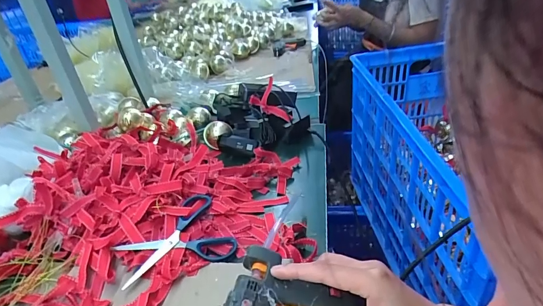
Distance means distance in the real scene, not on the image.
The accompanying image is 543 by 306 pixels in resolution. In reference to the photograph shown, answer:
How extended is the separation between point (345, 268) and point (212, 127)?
1.501ft

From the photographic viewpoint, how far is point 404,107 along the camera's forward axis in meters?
0.98

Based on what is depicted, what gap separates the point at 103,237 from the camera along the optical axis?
470mm

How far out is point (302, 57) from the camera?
110.4cm

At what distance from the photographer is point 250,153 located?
661 millimetres

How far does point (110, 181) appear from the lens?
1.679 feet

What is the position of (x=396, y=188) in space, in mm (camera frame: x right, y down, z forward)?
(262, 75, 733)

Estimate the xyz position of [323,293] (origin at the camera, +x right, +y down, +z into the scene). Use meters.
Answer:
(0.049, 0.131, 0.326)

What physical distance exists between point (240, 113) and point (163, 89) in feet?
0.92

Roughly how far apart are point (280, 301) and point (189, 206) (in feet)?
0.80

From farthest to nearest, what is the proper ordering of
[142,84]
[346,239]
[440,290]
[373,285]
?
[346,239], [142,84], [440,290], [373,285]

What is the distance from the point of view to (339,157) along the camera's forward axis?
4.402 ft

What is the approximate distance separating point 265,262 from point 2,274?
37.4 centimetres

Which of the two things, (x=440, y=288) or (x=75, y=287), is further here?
(x=440, y=288)

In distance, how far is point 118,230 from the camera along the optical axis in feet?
1.57

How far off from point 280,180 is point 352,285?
32.5 cm

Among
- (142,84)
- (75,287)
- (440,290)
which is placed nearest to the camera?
(75,287)

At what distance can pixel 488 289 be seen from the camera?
17.84 inches

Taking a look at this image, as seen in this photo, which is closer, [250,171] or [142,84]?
[250,171]

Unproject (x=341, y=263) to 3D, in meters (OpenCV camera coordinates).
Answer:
(0.064, 0.102, 0.321)

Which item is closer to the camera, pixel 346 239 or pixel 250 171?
pixel 250 171

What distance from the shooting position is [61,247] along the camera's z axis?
1.683 ft

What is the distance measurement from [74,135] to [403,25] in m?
1.00
